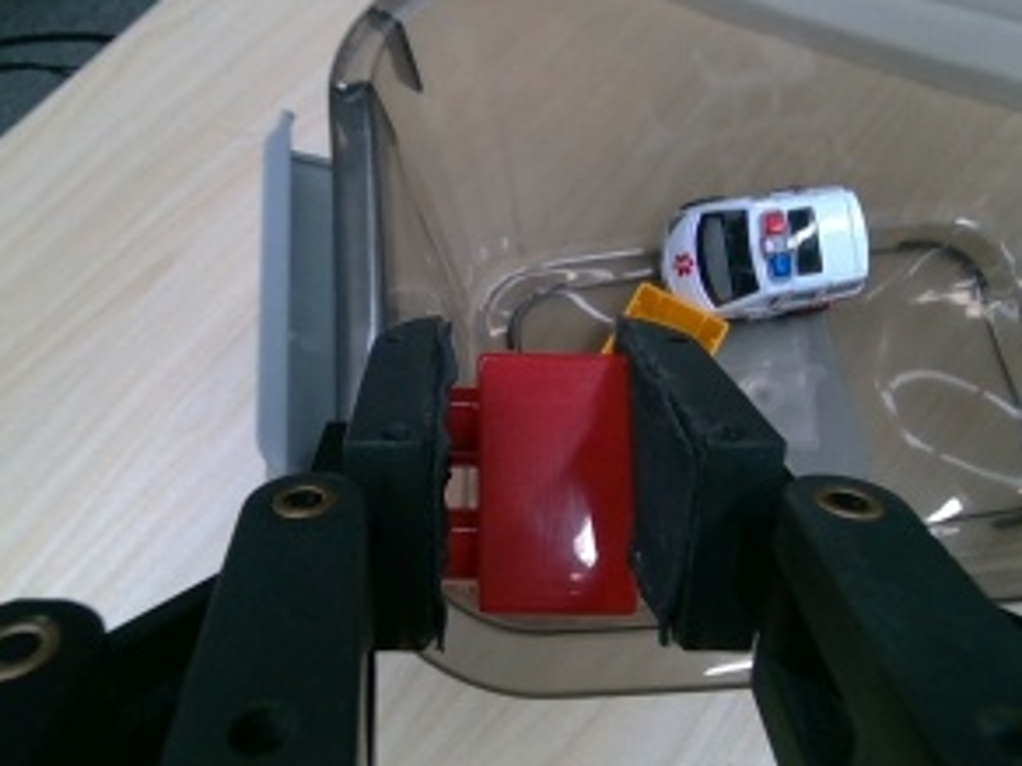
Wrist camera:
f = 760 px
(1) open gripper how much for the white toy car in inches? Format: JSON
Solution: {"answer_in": 1.5}
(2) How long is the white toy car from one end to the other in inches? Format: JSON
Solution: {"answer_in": 2.5}
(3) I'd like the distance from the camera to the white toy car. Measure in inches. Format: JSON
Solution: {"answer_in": 9.4}
